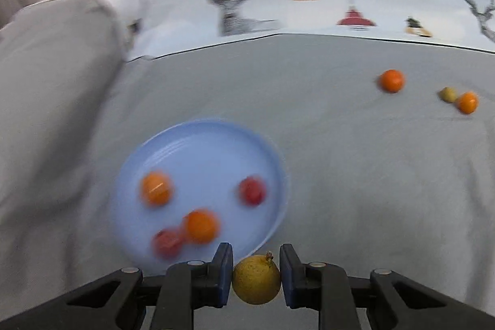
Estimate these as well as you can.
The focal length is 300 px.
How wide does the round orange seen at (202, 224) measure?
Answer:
~0.035m
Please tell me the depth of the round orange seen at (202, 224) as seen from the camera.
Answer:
~0.299m
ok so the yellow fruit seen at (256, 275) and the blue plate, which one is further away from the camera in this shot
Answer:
the blue plate
